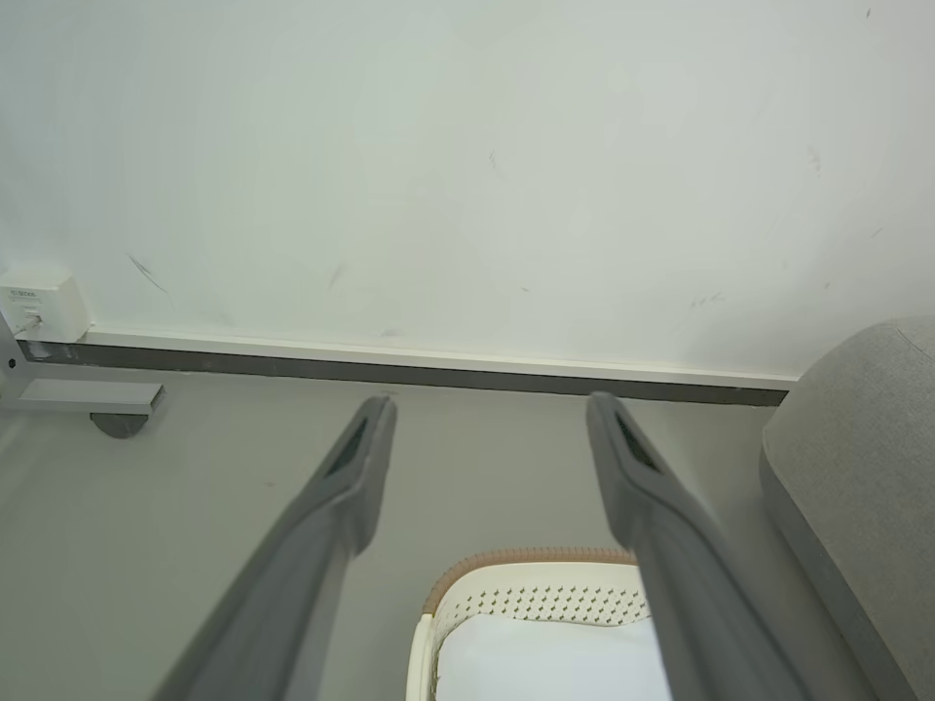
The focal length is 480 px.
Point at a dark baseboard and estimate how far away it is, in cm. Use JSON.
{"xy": [65, 353], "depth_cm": 71.9}
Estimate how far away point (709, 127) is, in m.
0.597
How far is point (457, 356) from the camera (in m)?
0.793
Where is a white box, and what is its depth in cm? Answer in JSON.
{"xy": [35, 288], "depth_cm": 62.6}
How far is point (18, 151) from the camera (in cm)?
56.1
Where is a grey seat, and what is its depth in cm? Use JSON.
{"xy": [931, 459], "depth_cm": 43.1}
